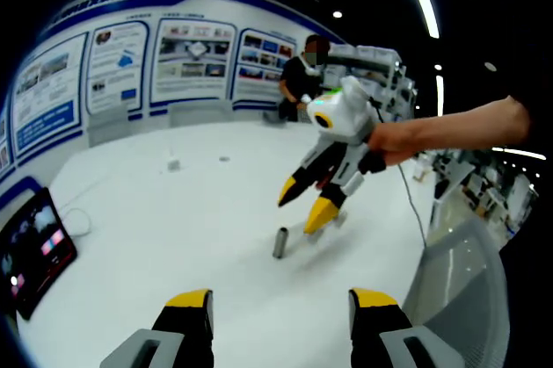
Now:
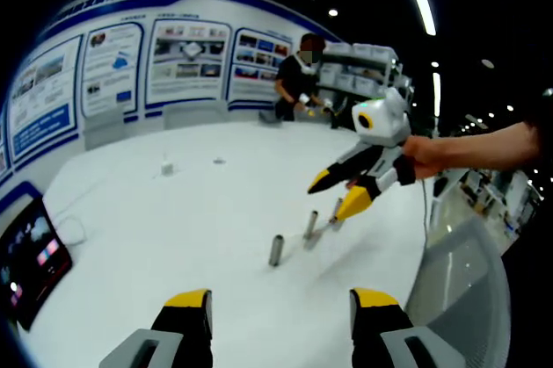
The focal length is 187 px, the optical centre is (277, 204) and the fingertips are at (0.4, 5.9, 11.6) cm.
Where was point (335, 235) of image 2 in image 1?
[337, 230]
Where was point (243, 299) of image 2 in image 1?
[246, 291]
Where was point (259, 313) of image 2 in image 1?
[262, 306]
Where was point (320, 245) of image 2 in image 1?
[322, 239]
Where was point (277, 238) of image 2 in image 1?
[281, 230]
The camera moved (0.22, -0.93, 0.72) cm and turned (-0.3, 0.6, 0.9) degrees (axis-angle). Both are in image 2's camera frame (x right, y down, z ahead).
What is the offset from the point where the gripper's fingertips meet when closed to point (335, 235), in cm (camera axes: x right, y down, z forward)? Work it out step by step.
Same point in image 1: (337, 230)
Lens distortion: small
Without the rotation = (337, 230) rotated by (0.3, -0.6, -0.9) degrees = (335, 228)
Parallax in y = 228 − 235 = -7 px, too small to triangulate
Depth ≈ 34.9 cm
Right of the camera ≈ 11.2 cm
Down from the camera ≈ 6.1 cm
Offset = (right, down, depth) − fingertips = (11.2, 6.1, 34.9) − (0.4, 5.9, 11.6) = (10.8, 0.2, 23.3) cm
Between the fingers? no
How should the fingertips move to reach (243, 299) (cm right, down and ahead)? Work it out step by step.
Same point in image 1: (246, 291)
Lens distortion: too large to triangulate
Depth ≈ 21.9 cm
Right of the camera ≈ -4.4 cm
Down from the camera ≈ 12.3 cm
Offset = (right, down, depth) − fingertips = (-4.4, 12.3, 21.9) − (0.4, 5.9, 11.6) = (-4.8, 6.4, 10.3) cm
Between the fingers? no
